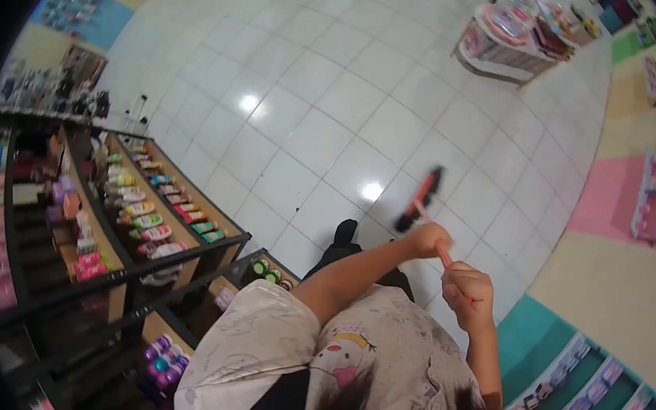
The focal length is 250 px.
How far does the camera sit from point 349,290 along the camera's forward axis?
0.379 metres

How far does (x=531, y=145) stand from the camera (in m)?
1.052

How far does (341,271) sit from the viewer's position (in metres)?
0.373

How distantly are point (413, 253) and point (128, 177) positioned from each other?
1.372 m

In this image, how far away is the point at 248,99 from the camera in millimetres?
1348

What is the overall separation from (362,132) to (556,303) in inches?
73.91

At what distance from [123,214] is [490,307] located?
132.8 centimetres

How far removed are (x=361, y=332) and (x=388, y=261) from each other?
23.8cm

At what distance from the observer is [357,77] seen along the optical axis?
1229 mm

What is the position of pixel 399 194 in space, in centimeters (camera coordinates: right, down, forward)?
(36.5, -5.6, 121.3)

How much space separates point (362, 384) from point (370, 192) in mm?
1120

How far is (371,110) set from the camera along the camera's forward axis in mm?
1231

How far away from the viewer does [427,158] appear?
1195 millimetres

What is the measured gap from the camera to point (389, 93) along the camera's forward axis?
3.989 ft

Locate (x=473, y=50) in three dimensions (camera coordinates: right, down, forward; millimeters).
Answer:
(762, -865, 960)

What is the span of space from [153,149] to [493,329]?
6.690ft

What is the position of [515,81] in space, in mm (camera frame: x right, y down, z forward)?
(1109, -786, 1014)

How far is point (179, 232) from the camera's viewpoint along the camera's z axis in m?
1.032
